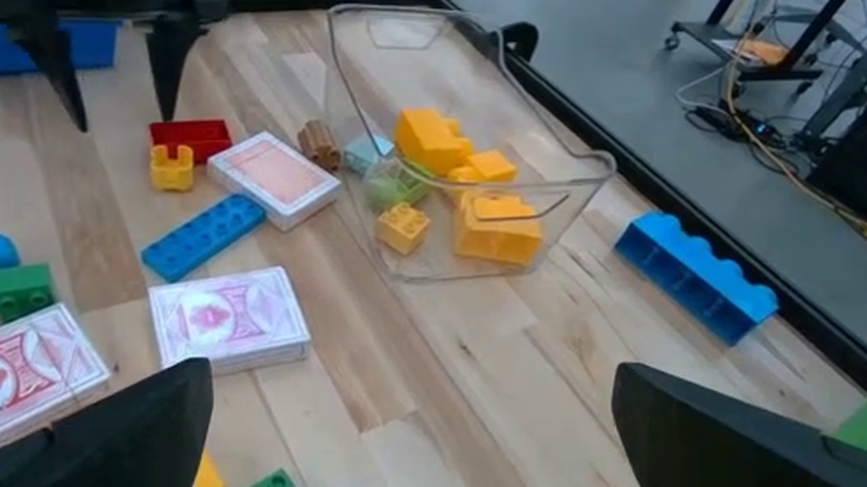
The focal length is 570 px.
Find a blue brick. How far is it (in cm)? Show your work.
Position in the image: (699, 277)
Opposite edges: (635, 221), (757, 324)
Size in the image = √((757 - 635)² + (324 - 221)²) = 160 px
Actual size ≈ 12.5 cm
Depth = focal length · actual size / size in the image = 570 · 12.5 / 160 = 44.5 cm
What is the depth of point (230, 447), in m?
0.331
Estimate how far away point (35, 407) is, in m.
0.305
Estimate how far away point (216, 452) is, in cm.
32.7
